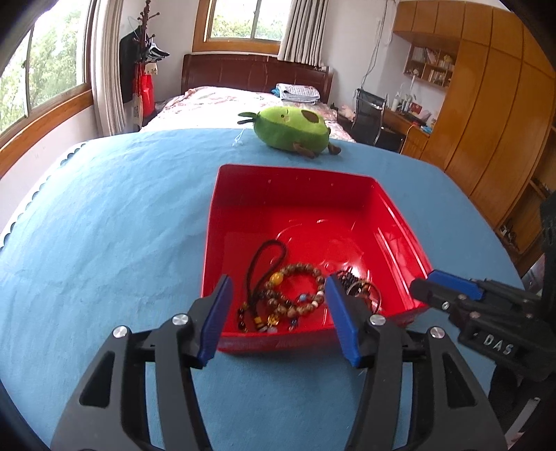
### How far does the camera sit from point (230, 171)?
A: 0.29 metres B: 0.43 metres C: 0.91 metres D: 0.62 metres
A

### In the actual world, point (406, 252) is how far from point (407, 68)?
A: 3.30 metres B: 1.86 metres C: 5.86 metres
A

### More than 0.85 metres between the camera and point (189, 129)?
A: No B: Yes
A

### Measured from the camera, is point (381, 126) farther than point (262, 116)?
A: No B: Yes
B

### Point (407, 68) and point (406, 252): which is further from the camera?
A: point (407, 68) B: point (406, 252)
A

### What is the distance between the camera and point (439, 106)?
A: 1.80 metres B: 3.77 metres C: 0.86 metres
A

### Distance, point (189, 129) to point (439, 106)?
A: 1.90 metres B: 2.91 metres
B

